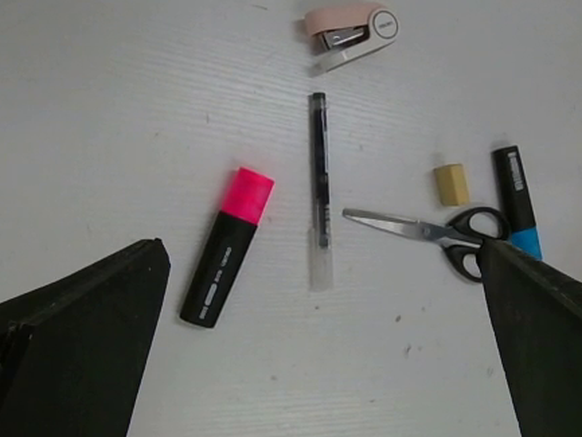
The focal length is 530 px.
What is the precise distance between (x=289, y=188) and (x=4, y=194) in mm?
172

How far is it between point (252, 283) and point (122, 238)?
0.289 ft

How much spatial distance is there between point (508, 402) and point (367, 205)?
0.224 metres

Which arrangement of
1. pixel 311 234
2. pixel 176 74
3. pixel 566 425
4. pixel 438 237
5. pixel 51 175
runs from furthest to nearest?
pixel 438 237 → pixel 311 234 → pixel 176 74 → pixel 51 175 → pixel 566 425

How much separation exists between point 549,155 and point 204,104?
1.037 feet

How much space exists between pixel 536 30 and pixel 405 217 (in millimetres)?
223

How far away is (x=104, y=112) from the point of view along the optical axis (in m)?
0.328

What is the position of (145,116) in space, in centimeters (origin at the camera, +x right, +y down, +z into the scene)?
(-9.0, -6.5, 33.7)

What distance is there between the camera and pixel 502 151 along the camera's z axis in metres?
0.431

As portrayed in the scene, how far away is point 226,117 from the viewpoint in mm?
355

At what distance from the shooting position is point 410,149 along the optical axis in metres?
0.408

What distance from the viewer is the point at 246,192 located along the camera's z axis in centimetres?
34.7

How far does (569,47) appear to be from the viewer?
46.9 cm

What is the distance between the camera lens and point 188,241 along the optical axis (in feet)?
1.144

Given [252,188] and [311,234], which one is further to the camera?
[311,234]

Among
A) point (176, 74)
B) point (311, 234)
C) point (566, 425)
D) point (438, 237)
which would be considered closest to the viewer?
point (566, 425)

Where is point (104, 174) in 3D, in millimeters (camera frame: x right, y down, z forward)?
(-113, -27, 330)

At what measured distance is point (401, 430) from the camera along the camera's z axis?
0.411 metres

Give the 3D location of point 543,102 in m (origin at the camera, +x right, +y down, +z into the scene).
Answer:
(0.233, -0.107, 0.459)

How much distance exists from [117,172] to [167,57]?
80mm

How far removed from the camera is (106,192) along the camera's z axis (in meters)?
0.330

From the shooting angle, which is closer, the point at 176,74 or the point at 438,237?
the point at 176,74

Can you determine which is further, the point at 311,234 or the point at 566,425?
the point at 311,234
